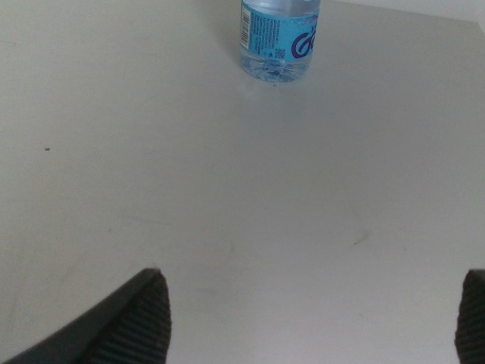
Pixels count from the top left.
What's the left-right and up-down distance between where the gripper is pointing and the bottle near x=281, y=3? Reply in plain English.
Slide 1.5cm left and 6.8cm up.
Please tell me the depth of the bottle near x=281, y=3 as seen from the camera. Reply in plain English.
Depth: 38.0cm.
